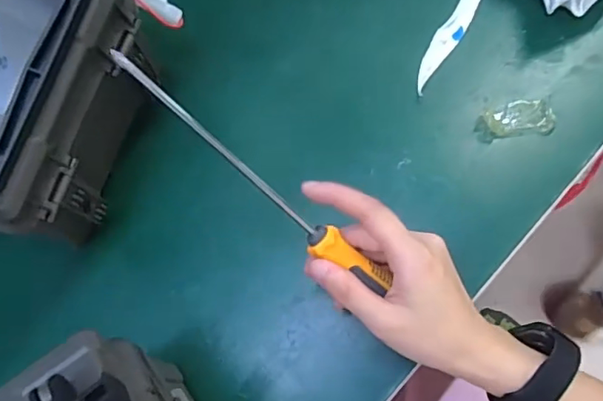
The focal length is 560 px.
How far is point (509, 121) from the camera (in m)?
0.404
